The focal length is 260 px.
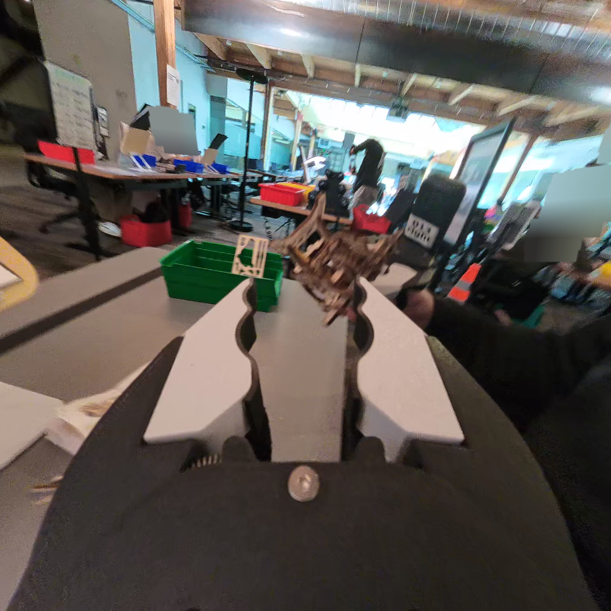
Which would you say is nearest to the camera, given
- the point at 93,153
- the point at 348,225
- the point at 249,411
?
the point at 249,411

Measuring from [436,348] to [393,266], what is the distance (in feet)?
0.687

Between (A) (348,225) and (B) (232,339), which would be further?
(A) (348,225)

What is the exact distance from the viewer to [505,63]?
3.094m

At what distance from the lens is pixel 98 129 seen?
3.003 metres

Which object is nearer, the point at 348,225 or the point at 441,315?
the point at 441,315

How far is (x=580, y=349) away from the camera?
12.88 inches

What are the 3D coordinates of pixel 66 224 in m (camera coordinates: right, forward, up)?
(-2.642, 2.828, 0.890)

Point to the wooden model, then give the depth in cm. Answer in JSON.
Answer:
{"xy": [330, 264], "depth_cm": 18.5}

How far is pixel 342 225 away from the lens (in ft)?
6.014

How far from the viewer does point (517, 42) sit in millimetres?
2756

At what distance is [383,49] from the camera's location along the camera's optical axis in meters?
3.279

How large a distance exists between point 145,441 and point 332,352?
54.3cm

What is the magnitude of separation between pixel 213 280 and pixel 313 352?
303 millimetres

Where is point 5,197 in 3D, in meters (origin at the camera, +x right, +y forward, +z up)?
(-3.850, 3.290, 1.387)

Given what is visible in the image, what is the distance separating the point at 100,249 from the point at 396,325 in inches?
119.39

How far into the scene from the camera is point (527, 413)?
0.349 meters

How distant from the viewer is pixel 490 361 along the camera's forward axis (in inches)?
14.31
